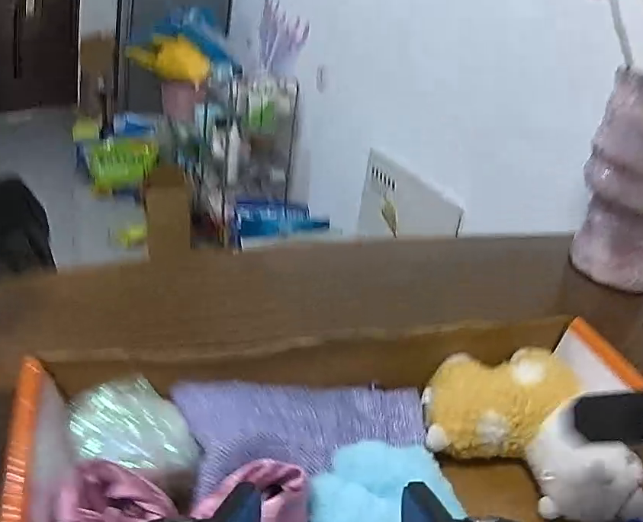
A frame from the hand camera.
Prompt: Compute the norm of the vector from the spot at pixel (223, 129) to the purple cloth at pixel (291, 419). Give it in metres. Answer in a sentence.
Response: From the spot at pixel (223, 129) to the purple cloth at pixel (291, 419) it is 1.90 m.

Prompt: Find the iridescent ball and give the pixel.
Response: (123, 427)

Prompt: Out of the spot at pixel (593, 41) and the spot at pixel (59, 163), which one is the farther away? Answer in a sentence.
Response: Between the spot at pixel (593, 41) and the spot at pixel (59, 163), the greater distance from the camera belongs to the spot at pixel (59, 163).

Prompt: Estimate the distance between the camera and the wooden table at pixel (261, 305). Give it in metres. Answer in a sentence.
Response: The camera's distance to the wooden table at pixel (261, 305) comes out to 0.45 m.

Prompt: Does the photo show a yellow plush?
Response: Yes

